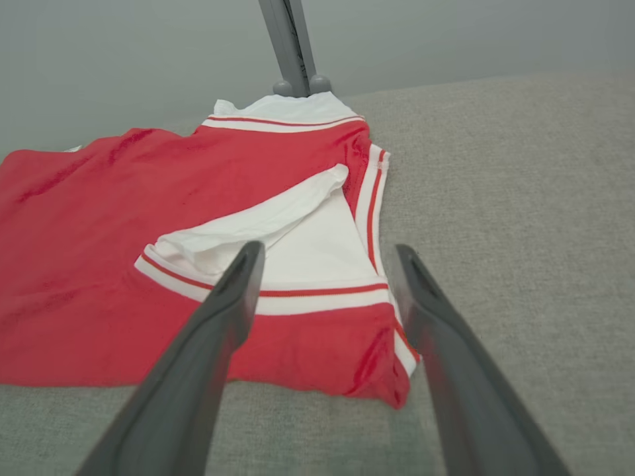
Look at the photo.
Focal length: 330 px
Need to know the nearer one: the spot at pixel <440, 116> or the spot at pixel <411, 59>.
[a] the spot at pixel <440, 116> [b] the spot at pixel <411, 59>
a

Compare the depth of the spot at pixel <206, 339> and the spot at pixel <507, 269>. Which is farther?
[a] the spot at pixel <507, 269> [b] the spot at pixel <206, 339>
a

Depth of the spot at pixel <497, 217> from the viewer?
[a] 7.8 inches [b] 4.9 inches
a

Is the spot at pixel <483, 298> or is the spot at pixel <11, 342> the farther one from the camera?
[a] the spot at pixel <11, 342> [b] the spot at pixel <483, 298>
a

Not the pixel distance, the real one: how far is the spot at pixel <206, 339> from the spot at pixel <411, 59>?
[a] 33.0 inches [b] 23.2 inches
b

